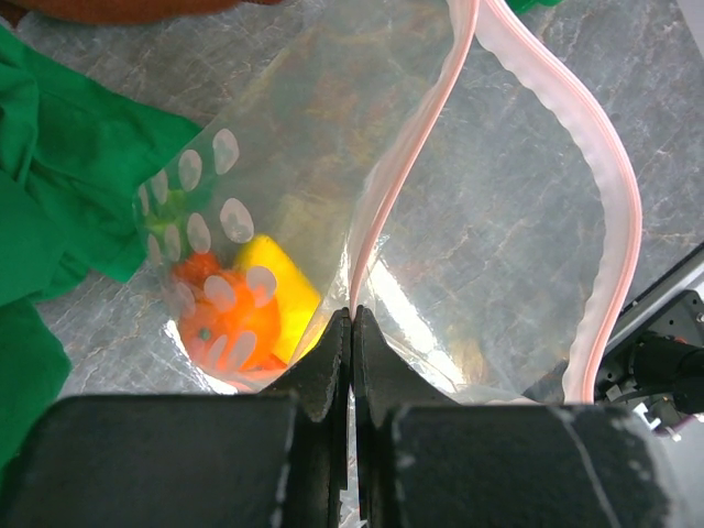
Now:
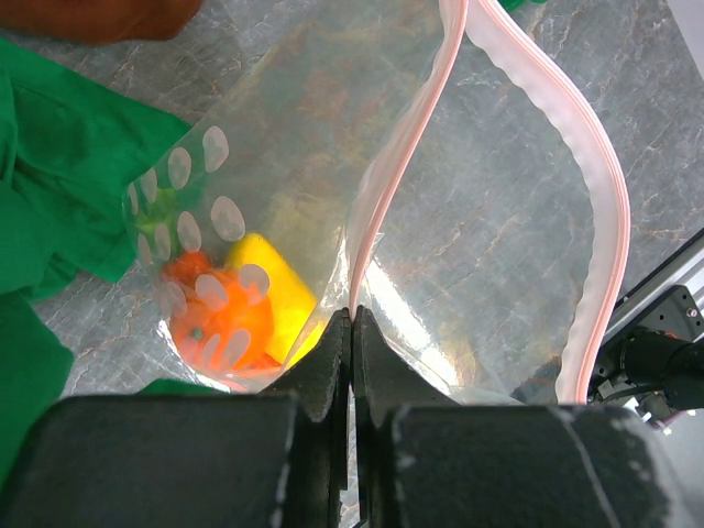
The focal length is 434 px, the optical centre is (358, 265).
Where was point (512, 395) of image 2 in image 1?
[523, 395]
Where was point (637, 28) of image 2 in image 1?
[648, 31]
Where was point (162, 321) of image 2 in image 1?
[171, 321]
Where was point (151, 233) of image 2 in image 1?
[161, 234]
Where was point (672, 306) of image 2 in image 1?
[682, 311]
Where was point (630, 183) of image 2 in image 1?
[640, 186]
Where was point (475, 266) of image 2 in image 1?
[483, 269]
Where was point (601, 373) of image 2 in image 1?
[609, 378]
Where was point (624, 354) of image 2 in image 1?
[633, 360]
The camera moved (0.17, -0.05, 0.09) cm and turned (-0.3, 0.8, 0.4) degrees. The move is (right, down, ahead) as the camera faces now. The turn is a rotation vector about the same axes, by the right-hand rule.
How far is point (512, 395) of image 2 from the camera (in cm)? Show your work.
In image 1: (523, 395)
Lens distortion: small
With the camera's turn undone = (523, 395) rotated by (0.3, -0.8, -0.4) degrees = (517, 391)
Disparity in x = 517 - 512 = 5 px, too small to triangulate
Depth by eye ≈ 47.2 cm
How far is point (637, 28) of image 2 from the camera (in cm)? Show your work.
In image 1: (648, 31)
Lens distortion: small
With the camera's turn undone = (648, 31) rotated by (0.3, -0.8, -0.4) degrees = (638, 28)
Disparity in x = 638 - 637 = 1 px, too small to triangulate
Depth by eye ≈ 47.9 cm
